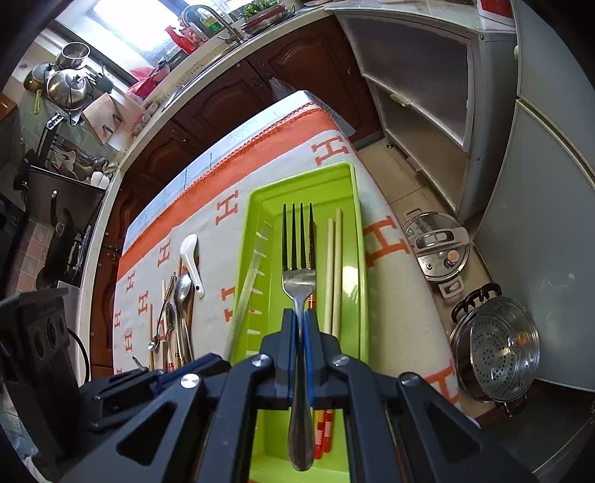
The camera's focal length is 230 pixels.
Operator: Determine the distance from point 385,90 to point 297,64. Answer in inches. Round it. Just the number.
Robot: 13
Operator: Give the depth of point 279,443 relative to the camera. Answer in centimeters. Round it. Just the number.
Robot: 17
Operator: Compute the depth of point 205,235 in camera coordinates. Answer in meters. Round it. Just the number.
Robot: 0.33
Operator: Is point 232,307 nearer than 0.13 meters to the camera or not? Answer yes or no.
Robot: no
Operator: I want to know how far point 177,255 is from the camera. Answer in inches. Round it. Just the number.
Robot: 14
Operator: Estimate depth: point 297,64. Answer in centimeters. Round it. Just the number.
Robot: 62
